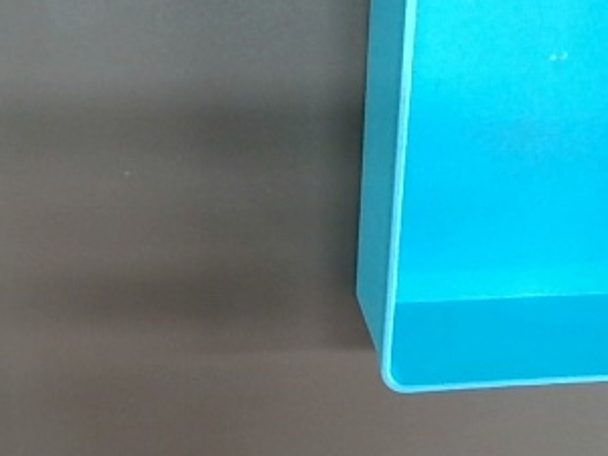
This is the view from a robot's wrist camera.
Prompt: Less than 80 centimeters between the lens and the surface at (67, 136)?
Response: Yes.

Prompt: Along the viewing direction, how far away is the surface at (309, 331) in centimetres? Just the number.
Response: 52.0

Prompt: Give the depth of the surface at (100, 236) relative to the camera. I need it in centimetres. Just the number.
Response: 47.7

Prompt: How much distance separates the camera from the surface at (256, 302) in centimetres? Just the number.
Response: 50.8

Prompt: What depth does the camera see the surface at (284, 422) at in centimetres? Just the number.
Response: 53.6

Prompt: In this picture, how far from the camera is the surface at (313, 80) in centimetres? Just the number.
Response: 47.4

